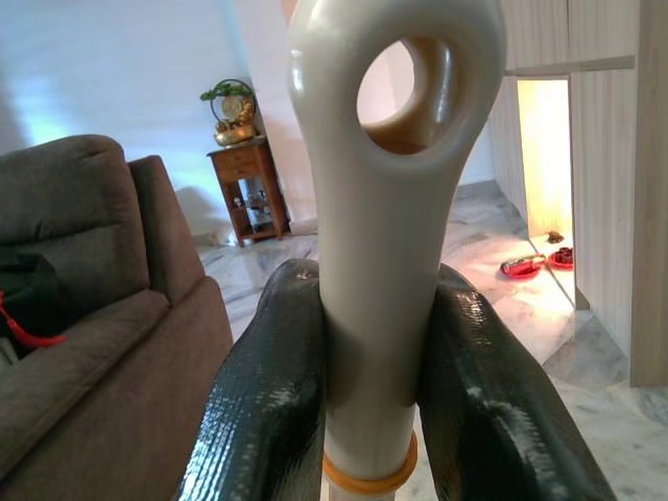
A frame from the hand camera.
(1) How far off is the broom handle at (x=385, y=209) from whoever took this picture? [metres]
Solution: Approximately 0.061 m.
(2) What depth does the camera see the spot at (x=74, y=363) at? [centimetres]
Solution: Approximately 83.6 cm.
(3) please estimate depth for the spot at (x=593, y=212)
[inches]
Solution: Approximately 45.3 in.
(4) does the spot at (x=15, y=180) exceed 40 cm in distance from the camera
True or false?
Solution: True.
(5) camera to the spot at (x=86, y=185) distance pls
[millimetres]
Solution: Approximately 920 mm.
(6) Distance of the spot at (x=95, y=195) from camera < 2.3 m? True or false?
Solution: True.
